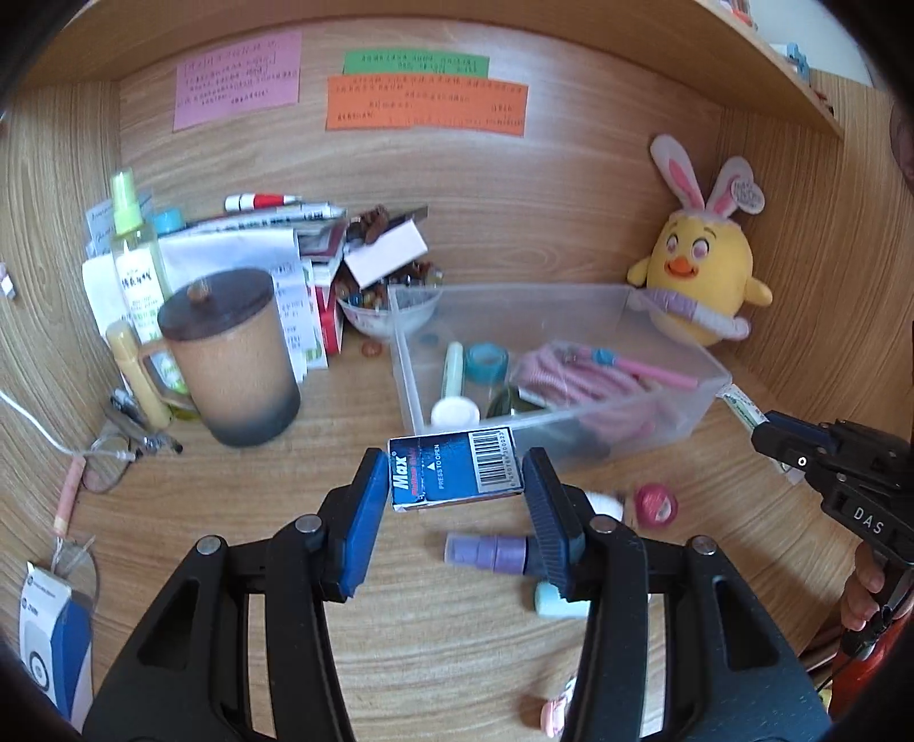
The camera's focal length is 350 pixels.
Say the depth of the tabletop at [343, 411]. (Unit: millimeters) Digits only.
276

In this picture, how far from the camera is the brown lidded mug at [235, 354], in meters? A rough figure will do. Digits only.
0.19

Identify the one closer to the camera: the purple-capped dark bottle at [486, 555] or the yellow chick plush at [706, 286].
purple-capped dark bottle

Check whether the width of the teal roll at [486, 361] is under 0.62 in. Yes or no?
no

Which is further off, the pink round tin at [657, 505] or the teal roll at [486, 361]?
teal roll

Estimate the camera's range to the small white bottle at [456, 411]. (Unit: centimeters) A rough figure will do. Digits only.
21

